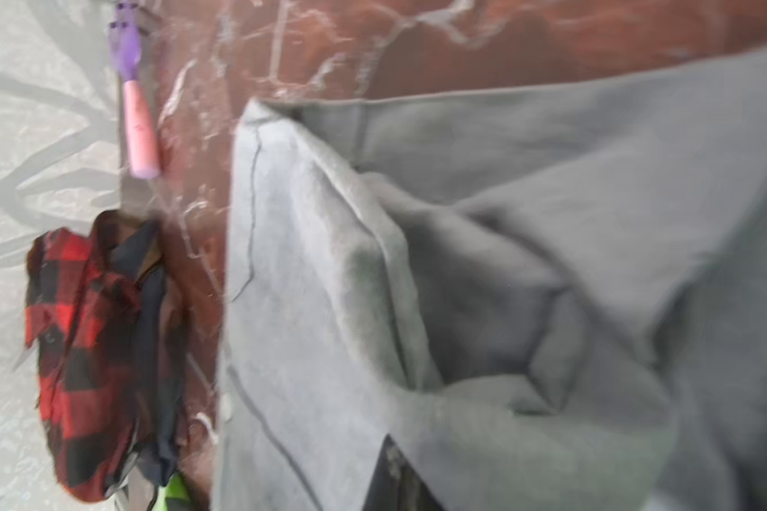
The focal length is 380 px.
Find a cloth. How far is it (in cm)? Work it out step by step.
Position in the image: (102, 300)
Edge pixels: (85, 237), (132, 464)
Span in pixels = sqrt((132 - 85)**2 + (464 - 237)**2) = 232 px
Actual span ~ 20.9 cm
Distance from the camera = focal length * actual span / span in pixels = 380 * 20.9 / 232 = 34.2 cm
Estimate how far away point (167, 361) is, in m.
0.360
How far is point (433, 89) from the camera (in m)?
0.163
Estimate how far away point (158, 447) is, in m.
0.382
